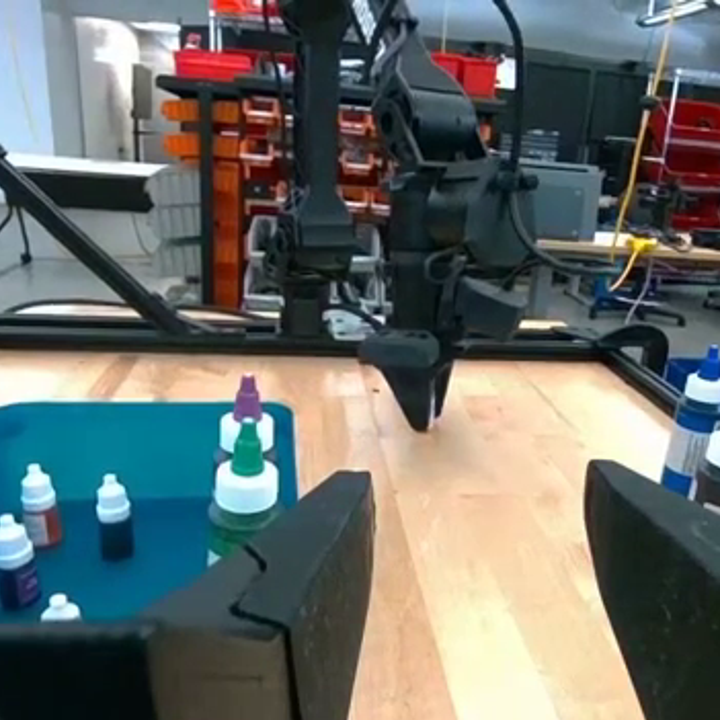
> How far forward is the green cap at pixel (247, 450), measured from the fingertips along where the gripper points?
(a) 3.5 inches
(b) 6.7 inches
b
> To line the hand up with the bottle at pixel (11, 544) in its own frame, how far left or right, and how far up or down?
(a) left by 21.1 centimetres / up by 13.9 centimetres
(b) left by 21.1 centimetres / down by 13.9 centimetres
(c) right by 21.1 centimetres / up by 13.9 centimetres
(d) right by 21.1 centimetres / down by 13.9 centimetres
b
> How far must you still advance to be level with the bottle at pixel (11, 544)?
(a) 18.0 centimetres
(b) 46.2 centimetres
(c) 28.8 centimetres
a
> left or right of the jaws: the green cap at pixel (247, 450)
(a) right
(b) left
b
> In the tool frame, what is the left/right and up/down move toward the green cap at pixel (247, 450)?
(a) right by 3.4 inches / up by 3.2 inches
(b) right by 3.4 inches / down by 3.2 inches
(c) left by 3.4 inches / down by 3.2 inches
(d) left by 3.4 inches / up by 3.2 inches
c
